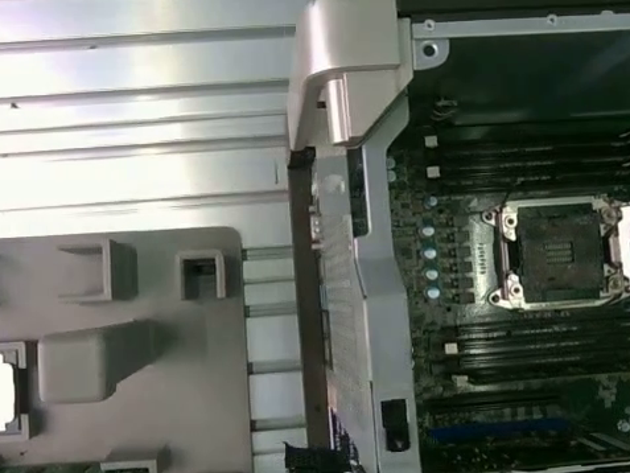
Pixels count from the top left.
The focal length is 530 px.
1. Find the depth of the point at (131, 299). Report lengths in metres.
0.348 m.
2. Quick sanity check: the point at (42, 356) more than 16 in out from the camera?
No.
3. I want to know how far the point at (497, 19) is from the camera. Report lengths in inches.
8.6 in.
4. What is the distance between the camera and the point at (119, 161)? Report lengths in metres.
0.363 m.
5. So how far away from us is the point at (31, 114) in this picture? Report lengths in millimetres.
361 mm.
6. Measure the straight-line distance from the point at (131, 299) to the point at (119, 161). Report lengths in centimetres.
9.7 cm.
